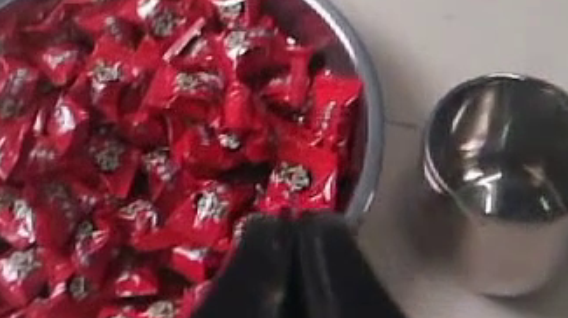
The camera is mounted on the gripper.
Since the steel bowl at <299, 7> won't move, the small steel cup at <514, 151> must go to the left in the image to meet it.
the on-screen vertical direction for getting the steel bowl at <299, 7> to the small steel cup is down
